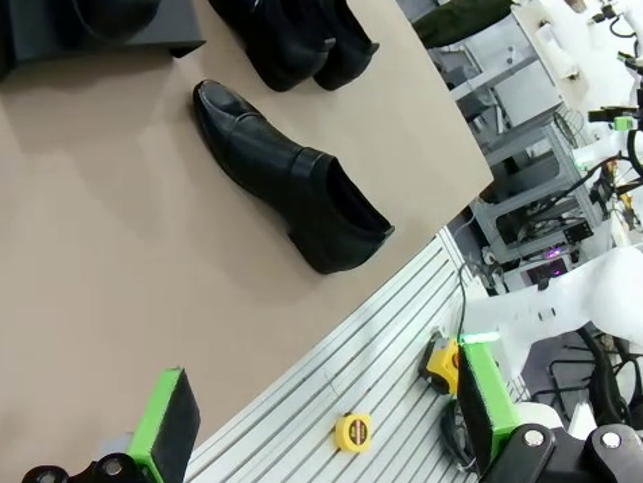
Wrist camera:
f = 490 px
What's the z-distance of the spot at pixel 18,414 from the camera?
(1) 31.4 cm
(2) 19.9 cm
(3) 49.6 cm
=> 1
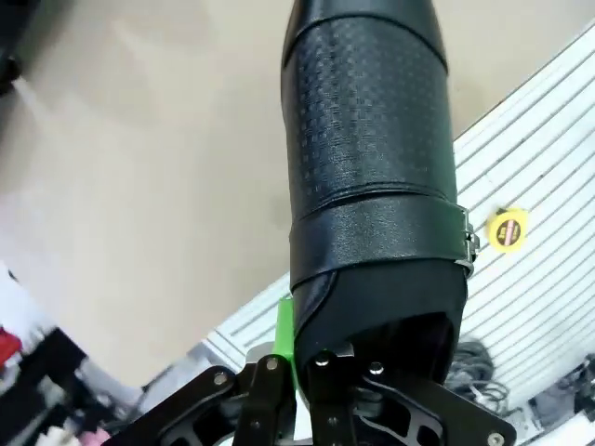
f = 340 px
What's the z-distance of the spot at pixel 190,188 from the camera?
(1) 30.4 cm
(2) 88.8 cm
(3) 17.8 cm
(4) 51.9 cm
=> 1
